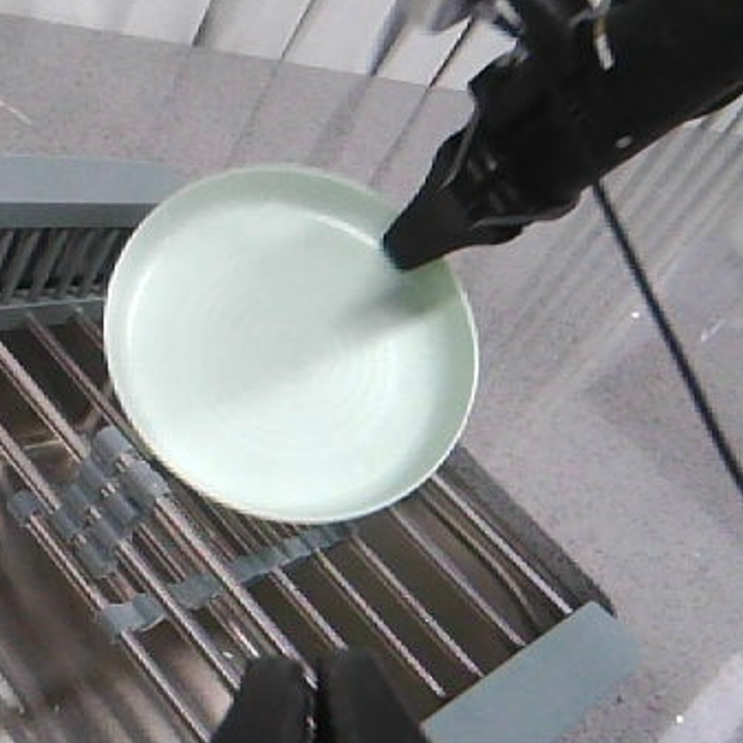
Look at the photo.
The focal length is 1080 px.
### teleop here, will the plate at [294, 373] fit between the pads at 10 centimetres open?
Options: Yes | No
No

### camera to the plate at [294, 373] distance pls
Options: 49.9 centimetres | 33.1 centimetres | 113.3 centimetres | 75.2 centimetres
49.9 centimetres

